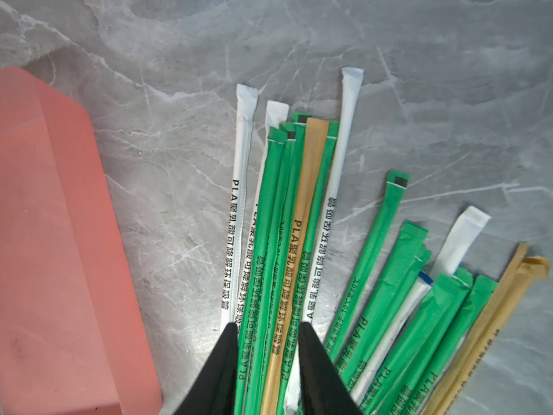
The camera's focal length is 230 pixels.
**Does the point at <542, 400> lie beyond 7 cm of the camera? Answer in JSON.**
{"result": true}

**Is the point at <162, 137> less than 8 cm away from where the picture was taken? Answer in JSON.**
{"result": false}

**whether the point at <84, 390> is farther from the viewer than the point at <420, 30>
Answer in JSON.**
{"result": true}

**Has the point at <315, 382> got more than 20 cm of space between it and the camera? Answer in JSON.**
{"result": false}

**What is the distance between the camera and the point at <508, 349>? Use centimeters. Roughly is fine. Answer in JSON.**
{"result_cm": 16}

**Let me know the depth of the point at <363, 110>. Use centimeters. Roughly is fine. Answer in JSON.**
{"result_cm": 16}

